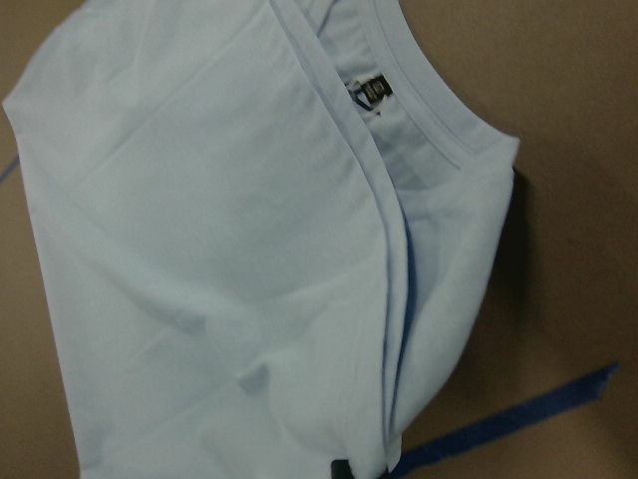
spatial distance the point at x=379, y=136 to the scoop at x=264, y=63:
no scoop visible
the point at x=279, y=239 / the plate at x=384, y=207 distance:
not in the image
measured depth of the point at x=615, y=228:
207 mm
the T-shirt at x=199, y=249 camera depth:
317 mm
